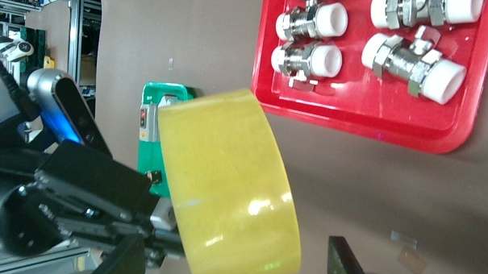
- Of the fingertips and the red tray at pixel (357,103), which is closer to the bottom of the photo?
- the fingertips
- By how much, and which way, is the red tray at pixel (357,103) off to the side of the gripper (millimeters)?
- right by 141 millimeters
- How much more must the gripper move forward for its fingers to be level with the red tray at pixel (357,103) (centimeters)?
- ~25.2 centimeters
